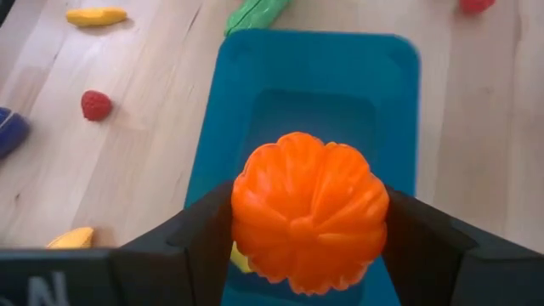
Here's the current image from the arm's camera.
Toward the shallow teal-blue plastic container at pixel (325, 84), the ribbed orange toy pumpkin must move in the image in this vertical direction: up.
the ribbed orange toy pumpkin is the destination; in depth from the camera, the shallow teal-blue plastic container at pixel (325, 84) goes closer
The gripper lines up with the shallow teal-blue plastic container at pixel (325, 84) by moving to the right.
